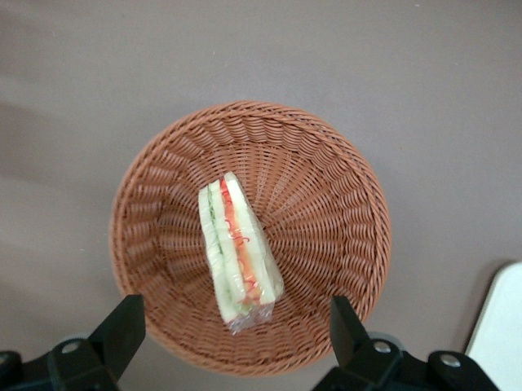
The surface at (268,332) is 22mm above the table.
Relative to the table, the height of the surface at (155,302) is 35mm.
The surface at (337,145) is 53mm above the table.
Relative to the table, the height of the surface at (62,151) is 0mm.
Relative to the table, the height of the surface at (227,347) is 34mm.
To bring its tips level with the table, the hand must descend 219mm.
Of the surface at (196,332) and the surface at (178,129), the surface at (196,332) is lower.
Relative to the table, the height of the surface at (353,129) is 0mm.
